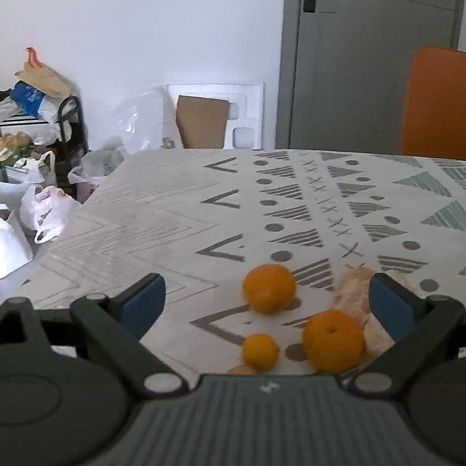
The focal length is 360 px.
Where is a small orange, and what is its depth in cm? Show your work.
Position in the image: (260, 351)
Endpoints: (241, 353), (279, 353)
Size in the image = 279 - 241 = 38 px
True size: about 2.3 cm
Depth = focal length * true size / size in the image = 360 * 2.3 / 38 = 21.8 cm
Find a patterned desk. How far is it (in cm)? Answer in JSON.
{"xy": [156, 228], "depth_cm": 33.6}
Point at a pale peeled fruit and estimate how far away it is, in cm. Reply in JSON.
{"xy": [356, 288], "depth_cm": 26.6}
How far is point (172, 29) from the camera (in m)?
1.458
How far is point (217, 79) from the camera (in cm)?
158.9
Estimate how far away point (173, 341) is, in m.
0.224
